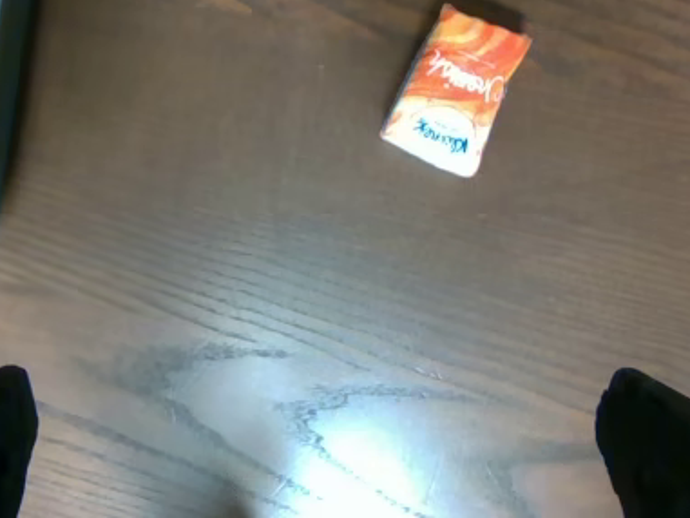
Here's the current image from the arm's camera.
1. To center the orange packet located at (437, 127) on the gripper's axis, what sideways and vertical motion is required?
The gripper should go 61 mm to the right and 27 mm down.
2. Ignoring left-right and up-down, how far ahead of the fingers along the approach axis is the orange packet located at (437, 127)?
203 mm more.
